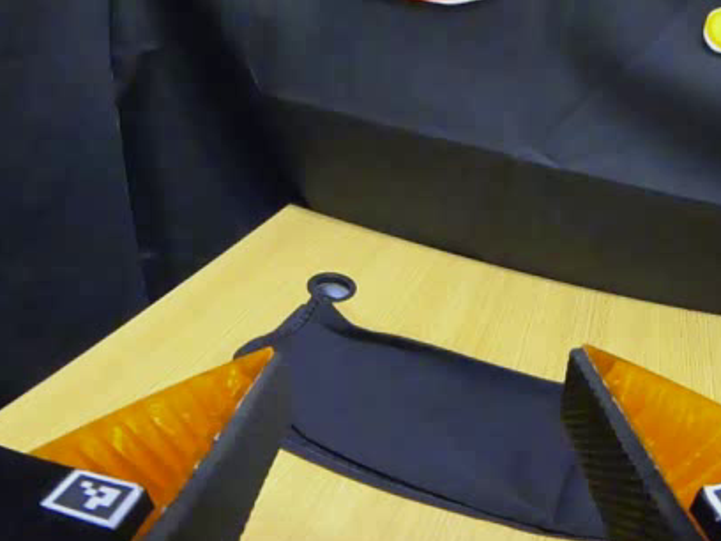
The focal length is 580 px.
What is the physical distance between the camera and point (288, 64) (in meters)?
0.610

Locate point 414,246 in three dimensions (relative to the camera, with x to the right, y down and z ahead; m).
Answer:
(0.069, -0.034, 0.728)

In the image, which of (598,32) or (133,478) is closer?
(133,478)

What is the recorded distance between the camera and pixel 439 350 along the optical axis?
1.749 ft

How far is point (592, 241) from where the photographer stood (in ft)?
1.995

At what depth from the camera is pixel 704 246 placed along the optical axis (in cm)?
55.3

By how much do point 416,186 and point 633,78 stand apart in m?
0.287

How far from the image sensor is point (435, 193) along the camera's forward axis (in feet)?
2.137

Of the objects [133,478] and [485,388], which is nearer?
[133,478]

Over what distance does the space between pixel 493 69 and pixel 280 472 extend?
470 millimetres

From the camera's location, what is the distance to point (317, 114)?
2.073ft

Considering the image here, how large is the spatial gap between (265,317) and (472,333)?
0.215m

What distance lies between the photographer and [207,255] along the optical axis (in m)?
0.857

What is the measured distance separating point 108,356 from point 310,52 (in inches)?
16.82

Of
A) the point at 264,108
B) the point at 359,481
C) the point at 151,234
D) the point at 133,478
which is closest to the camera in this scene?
the point at 133,478

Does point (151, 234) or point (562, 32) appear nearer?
point (562, 32)

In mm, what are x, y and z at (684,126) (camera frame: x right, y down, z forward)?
(322, -150, 477)

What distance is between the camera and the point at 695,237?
0.549 metres

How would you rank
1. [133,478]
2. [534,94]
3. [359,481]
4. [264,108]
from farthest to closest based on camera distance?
[264,108]
[534,94]
[359,481]
[133,478]

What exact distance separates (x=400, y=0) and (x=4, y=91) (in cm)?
51.1

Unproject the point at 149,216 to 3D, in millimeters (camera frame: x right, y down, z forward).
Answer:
(-321, -77, 816)

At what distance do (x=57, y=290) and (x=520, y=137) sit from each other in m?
0.689

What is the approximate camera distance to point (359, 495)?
407 mm
